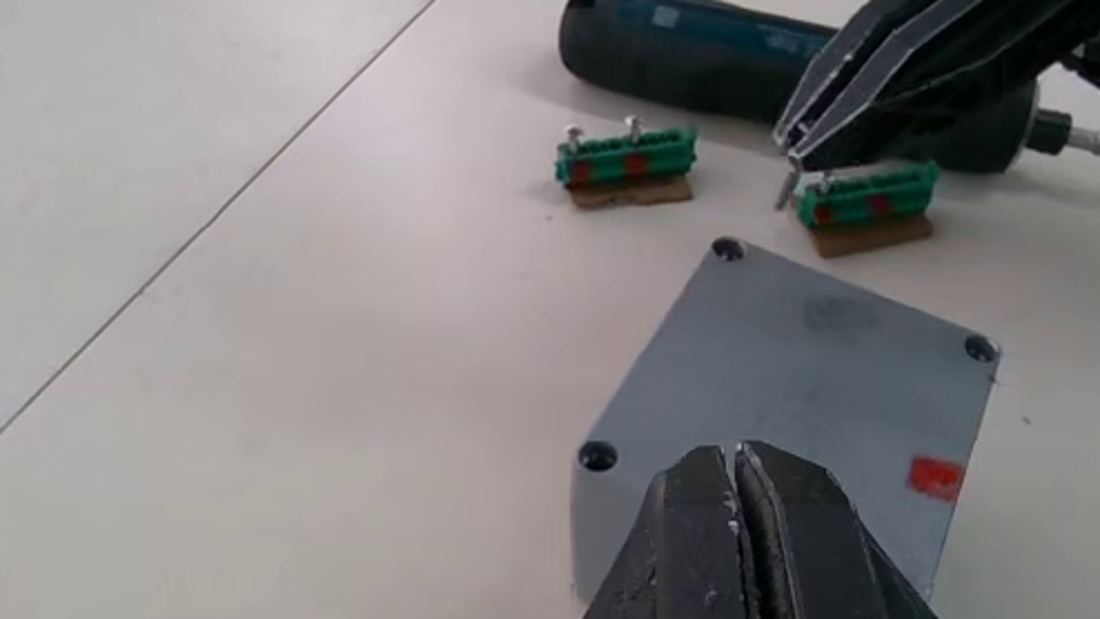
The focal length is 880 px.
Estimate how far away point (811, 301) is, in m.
0.191
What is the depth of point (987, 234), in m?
0.300
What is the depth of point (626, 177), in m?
0.293
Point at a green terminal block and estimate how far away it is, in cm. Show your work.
Pixel: (871, 199)
Edge pixels: (798, 212), (932, 189)
Size in the image = sqrt((932 - 798)^2 + (212 - 189)^2) = 136 px
Physical size ≈ 4.5 cm
Depth = focal length * physical size / size in the image = 880 * 4.5 / 136 = 29.1 cm
